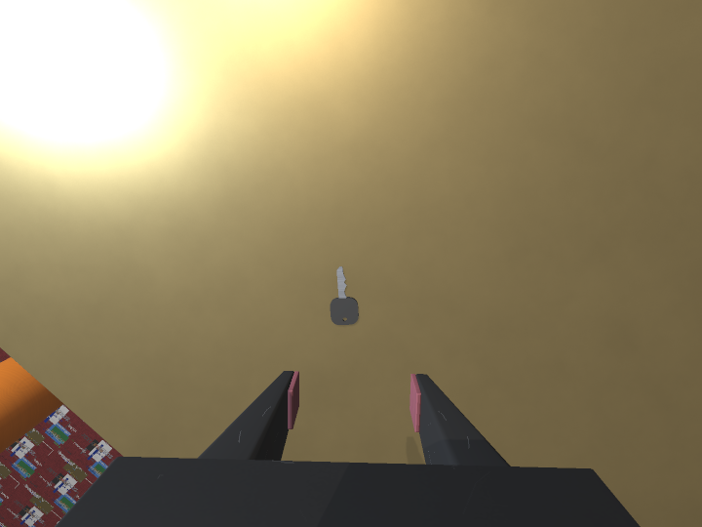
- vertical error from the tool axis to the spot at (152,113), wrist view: Up by 5.2 in.
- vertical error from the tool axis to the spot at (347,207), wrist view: Up by 2.1 in.
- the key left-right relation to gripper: Left.
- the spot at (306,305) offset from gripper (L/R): Left by 1.8 in.
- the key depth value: 16.4 in.
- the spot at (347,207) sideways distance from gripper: Left by 0.3 in.
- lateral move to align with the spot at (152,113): Left by 6.8 in.
